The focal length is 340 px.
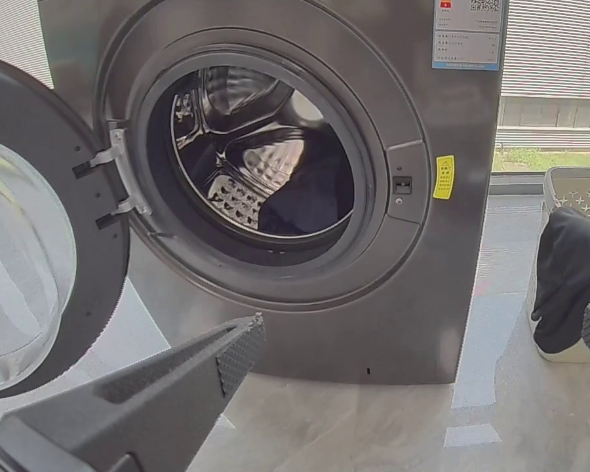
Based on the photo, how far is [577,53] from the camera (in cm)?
71.5

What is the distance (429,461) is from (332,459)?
6.45 inches

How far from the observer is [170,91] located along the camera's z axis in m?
0.409

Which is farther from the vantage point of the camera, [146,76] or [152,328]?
[152,328]

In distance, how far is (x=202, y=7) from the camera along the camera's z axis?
1.025 feet

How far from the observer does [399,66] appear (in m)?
0.280

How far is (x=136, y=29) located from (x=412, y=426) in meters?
0.731

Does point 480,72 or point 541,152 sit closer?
point 480,72

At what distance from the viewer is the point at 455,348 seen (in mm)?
529

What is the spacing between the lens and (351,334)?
55.6cm

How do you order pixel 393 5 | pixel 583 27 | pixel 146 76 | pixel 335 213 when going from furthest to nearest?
pixel 583 27
pixel 335 213
pixel 146 76
pixel 393 5

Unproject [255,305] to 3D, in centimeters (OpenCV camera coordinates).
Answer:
(-6.5, 11.1, 57.4)

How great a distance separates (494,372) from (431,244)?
1.345 feet

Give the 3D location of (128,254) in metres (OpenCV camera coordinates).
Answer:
(-0.252, 0.035, 0.532)

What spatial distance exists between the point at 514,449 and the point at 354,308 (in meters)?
0.390

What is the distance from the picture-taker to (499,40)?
0.233m

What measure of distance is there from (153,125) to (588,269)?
61.6 centimetres

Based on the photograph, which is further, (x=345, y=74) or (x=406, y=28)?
(x=345, y=74)

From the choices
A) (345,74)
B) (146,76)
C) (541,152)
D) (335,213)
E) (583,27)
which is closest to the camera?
(345,74)

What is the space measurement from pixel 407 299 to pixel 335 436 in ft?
1.054

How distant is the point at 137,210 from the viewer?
20.82 inches

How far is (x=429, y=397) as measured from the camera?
2.024ft

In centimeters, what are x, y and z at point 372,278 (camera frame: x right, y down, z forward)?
(10.2, 6.0, 46.9)
